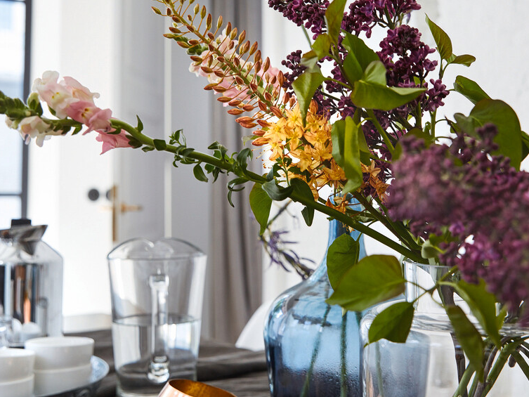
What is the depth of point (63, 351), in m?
0.932
